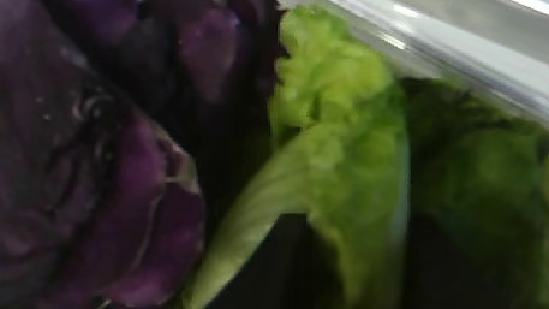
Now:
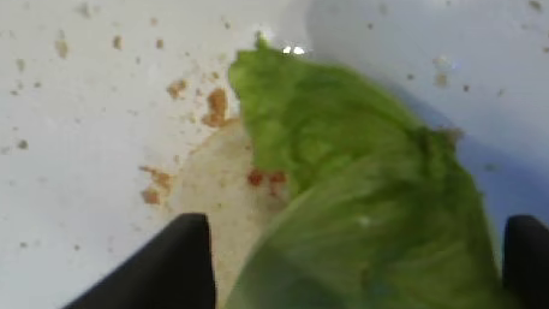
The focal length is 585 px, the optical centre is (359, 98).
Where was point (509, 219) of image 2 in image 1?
on the gripper
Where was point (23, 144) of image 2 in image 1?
out of view
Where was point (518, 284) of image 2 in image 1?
on the gripper
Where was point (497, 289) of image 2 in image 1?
on the gripper
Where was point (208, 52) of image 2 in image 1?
out of view
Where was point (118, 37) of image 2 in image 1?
out of view
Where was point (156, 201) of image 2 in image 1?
out of view
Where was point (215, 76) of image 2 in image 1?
out of view
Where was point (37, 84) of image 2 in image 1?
out of view
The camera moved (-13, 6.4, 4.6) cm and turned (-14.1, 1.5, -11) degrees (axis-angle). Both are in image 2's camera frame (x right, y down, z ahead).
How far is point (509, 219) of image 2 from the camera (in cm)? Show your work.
Same point in image 1: it moves with the camera, so can't triangulate
Depth by eye: about 12.3 cm
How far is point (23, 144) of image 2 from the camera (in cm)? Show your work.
Same point in image 1: out of view, so can't triangulate
Depth by eye: about 17.1 cm
